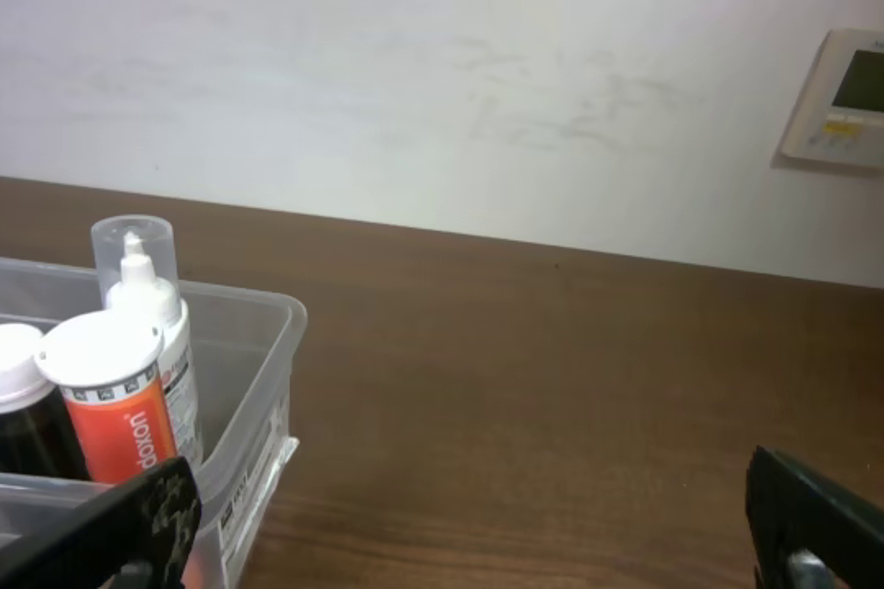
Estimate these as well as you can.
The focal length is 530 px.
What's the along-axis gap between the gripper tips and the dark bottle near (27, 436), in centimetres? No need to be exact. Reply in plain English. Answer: The fingertips would draw even with the dark bottle near (27, 436) after a forward move of 8 cm.
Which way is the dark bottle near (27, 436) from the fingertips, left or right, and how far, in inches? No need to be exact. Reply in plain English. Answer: The lateral move that lines the hand up with the dark bottle near (27, 436) is 6 in left.
